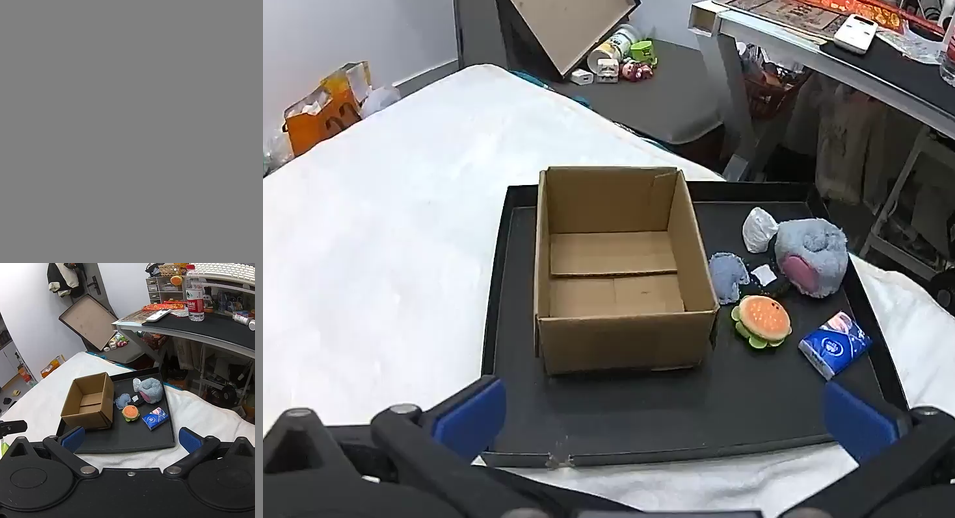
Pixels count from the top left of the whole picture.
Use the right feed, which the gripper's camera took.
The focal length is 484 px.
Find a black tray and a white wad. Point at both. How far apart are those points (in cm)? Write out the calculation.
Black tray: at (672, 416), depth ~ 42.2 cm
White wad: at (761, 230), depth ~ 55.4 cm
Difference in the image plane ~ 20.6 cm
Depth difference = 55.4 - 42.2 = 13.2 cm
Distance = sqrt(difference in the image plane**2 + depth difference**2) = sqrt(20.6**2 + 13.2**2) = 24.5 cm
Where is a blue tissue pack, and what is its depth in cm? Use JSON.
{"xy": [835, 345], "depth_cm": 47.2}
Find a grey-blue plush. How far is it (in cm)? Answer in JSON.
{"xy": [812, 254], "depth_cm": 50.2}
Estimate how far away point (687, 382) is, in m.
0.45
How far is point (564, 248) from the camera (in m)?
0.53
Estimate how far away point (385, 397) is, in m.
0.39
